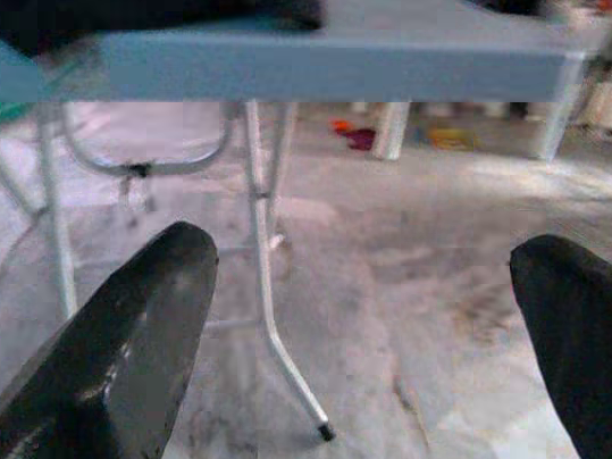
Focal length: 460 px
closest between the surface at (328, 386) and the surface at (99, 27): The surface at (99, 27)
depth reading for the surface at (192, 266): 9 centimeters
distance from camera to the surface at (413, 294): 111 centimeters
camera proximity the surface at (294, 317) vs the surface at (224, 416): The surface at (224, 416)
